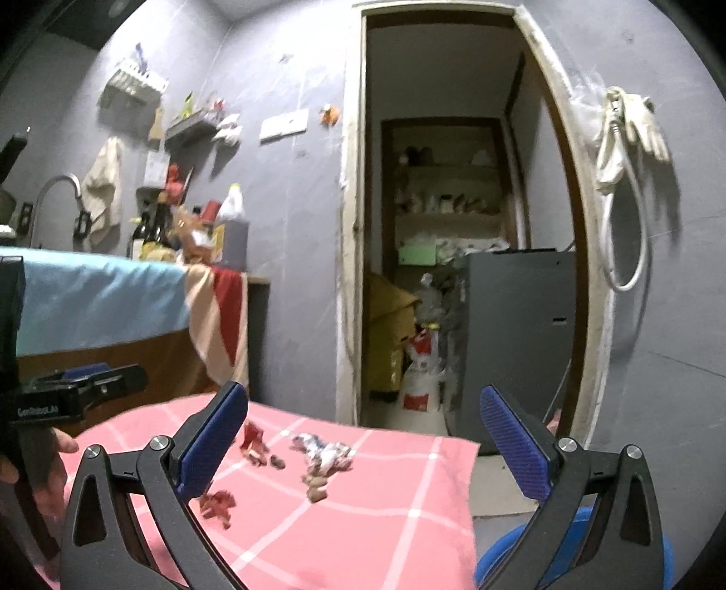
Estimate the camera's range to pixel (495, 323). Use m.
Answer: 0.949
Estimate the camera's range to pixel (377, 168). Use m.
Answer: 1.914
Estimate the camera's range to pixel (291, 359). Use m.
Answer: 0.761
